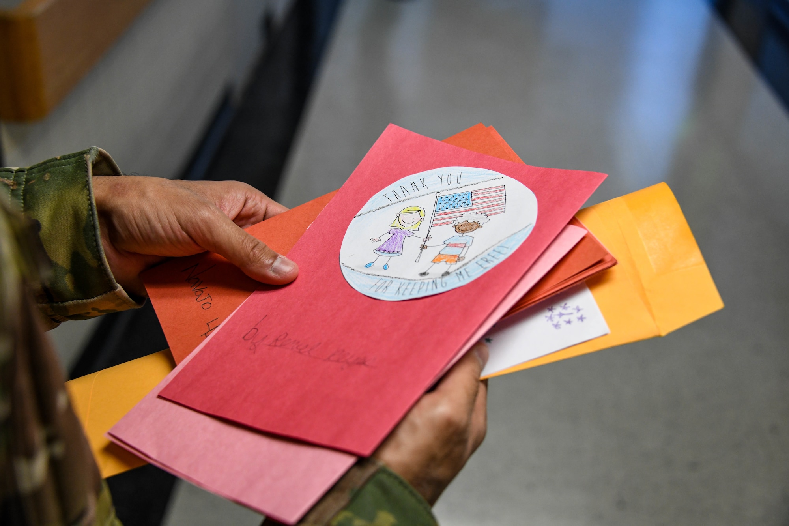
z offset the construction paper near (281, 237) from the yellow envelope near (643, 272) ... 6.2 centimeters
the oval white paper cutout near (448, 225) distance from the yellow envelope near (643, 272) ... 9.3 centimeters
measured depth of the handmade greeting card near (352, 308) ... 35.6 centimeters
the oval white paper cutout near (448, 225) observed depth ... 37.5 centimeters
farther-by pixel (286, 299) vs the pink card near (251, 450) ... 4.9 centimeters
viewer distance to pixel (443, 314) ... 33.5 centimeters
Distance (the handmade greeting card near (352, 308), the pink card near (251, 450)) ... 7.8 centimeters
